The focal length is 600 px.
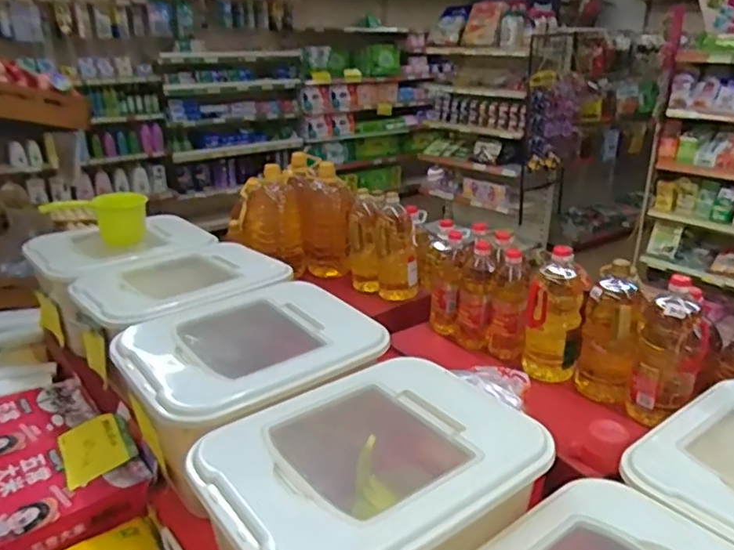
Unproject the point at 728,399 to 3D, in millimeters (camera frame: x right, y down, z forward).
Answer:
(643, 221, 1054)

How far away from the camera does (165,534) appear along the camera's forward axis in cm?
103.5

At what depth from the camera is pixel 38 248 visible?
1.668 meters

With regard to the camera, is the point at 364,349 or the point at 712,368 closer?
the point at 364,349

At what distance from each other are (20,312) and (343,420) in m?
1.607

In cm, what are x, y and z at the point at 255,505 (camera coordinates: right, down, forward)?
(-13.6, 28.1, 72.7)

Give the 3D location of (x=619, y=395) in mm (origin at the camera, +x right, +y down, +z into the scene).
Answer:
(511, 244, 1204)

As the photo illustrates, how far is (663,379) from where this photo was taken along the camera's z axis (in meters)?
1.113

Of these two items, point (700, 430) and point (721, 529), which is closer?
point (721, 529)

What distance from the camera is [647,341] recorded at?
1134 millimetres

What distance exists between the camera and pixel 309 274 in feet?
6.162

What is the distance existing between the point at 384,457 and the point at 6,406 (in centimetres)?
100.3

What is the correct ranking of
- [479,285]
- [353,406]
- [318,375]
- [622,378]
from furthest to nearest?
[479,285] → [622,378] → [318,375] → [353,406]

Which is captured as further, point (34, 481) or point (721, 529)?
point (34, 481)

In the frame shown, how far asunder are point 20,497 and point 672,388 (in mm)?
1226

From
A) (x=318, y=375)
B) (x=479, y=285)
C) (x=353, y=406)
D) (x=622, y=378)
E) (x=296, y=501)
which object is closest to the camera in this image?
(x=296, y=501)

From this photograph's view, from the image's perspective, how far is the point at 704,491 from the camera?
2.842 feet

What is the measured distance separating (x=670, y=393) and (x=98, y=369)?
125.1 cm

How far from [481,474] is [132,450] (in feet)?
2.390

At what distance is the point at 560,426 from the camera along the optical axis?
109.9 centimetres

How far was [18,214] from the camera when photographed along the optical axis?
7.132ft

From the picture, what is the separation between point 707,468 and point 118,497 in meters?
0.995

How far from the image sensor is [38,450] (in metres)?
1.217
